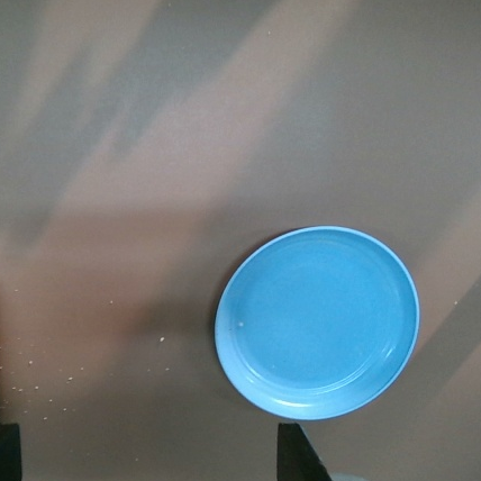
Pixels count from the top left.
Is the separation between the blue plate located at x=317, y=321 and the tool tip below 20 in?
Yes.
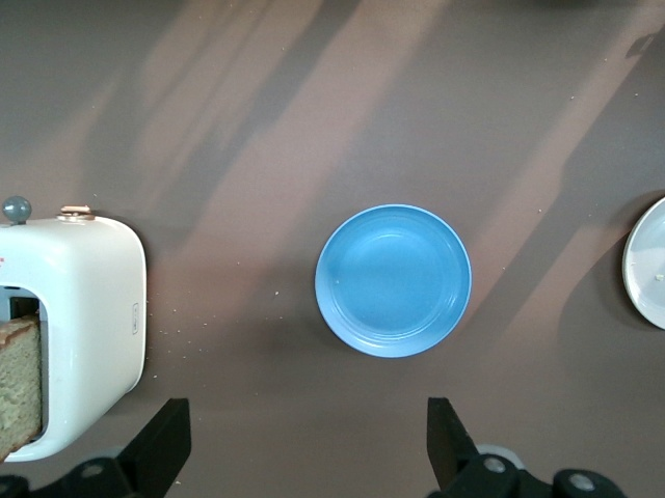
Is the separation between the slice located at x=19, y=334 and the tool tip below 5.2 in?
No.
